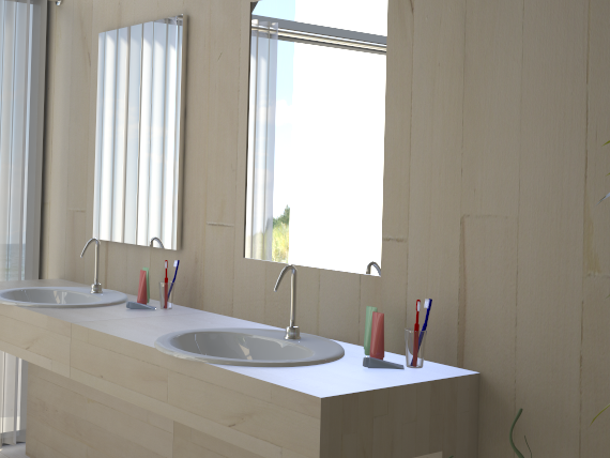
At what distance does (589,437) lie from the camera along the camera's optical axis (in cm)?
220

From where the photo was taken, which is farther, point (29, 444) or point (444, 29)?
point (29, 444)

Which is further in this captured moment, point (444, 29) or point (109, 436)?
point (109, 436)

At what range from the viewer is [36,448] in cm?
413

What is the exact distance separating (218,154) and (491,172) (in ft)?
3.93

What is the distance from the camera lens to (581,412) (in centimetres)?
222

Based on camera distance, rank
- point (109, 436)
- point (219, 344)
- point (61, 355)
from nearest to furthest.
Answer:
point (219, 344), point (61, 355), point (109, 436)

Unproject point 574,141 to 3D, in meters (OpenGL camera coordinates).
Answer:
(0.62, 0.20, -2.21)

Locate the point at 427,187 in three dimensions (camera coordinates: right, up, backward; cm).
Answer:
(33, 11, -256)

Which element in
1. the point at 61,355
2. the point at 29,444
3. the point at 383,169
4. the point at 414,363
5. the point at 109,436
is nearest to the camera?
the point at 414,363

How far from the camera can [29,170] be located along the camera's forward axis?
167 inches

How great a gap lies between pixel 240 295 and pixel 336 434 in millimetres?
1145

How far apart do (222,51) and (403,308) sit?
3.94 feet

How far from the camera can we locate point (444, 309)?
8.27ft

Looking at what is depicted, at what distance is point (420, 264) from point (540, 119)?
0.54 m

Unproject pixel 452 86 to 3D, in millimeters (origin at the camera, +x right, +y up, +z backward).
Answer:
(386, 376, -2487)

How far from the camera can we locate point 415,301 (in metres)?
2.60

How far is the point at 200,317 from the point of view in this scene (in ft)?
10.6

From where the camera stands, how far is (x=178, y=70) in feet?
11.3

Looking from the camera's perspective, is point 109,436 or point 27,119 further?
point 27,119

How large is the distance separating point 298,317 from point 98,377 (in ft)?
2.08

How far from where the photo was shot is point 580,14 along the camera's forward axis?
2190 mm

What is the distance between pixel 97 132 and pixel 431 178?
186 centimetres
